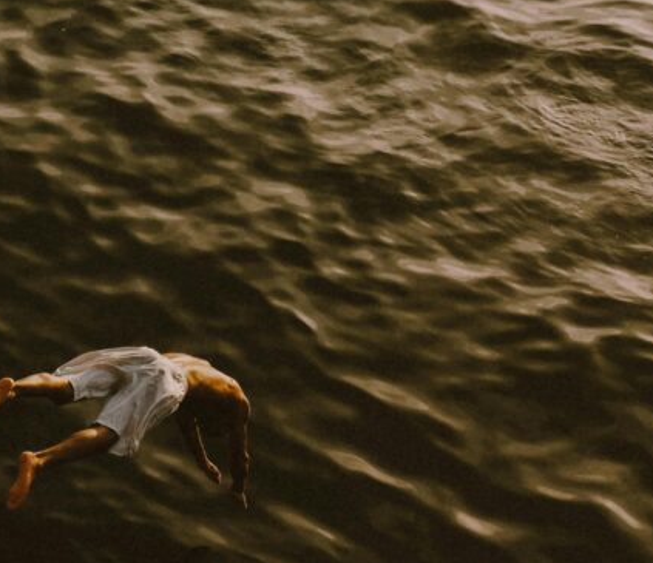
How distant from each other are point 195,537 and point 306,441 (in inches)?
41.6

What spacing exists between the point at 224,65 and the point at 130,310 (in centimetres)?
325

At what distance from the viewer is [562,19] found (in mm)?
12080

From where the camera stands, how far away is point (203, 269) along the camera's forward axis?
9362mm

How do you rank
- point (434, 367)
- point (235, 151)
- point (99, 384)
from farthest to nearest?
point (235, 151) > point (434, 367) > point (99, 384)

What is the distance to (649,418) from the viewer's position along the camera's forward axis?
8.49 m

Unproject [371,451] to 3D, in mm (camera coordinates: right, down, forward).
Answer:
(290, 1099, 8142)

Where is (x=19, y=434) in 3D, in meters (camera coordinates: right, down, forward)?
(-1.97, 0.98, 8.11)

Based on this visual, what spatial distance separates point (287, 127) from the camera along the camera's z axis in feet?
35.2

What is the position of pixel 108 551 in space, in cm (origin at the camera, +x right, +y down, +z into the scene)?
(-128, 159, 739)

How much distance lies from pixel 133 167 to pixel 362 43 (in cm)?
268

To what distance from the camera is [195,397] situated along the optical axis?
7.21 meters

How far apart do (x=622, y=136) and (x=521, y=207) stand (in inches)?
53.0

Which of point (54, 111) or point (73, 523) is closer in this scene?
point (73, 523)

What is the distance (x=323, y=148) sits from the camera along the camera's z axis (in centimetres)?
1052

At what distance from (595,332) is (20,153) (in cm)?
482

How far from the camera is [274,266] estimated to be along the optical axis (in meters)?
9.47

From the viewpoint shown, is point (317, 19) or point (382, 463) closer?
point (382, 463)

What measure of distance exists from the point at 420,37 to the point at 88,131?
3259 mm

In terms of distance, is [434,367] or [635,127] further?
[635,127]

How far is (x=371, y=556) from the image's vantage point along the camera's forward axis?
7.50 meters

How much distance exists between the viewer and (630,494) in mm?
7967

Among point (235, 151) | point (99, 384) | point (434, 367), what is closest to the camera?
point (99, 384)
